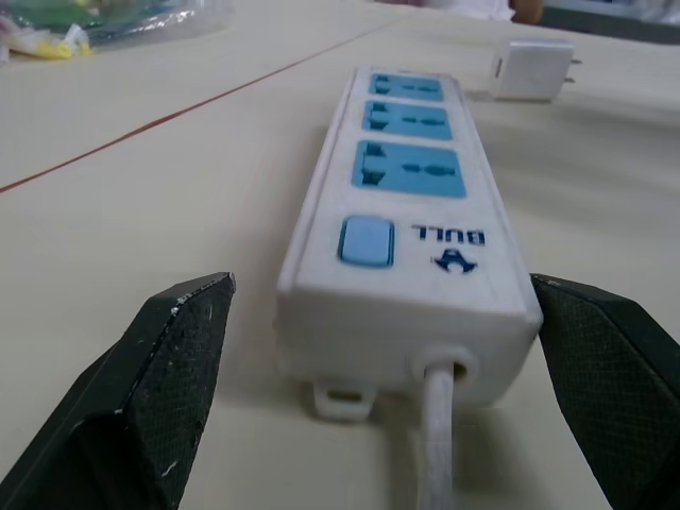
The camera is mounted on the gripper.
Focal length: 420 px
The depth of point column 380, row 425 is 0.10 m.
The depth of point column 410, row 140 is 0.15 m.
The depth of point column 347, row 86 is 0.19 m.
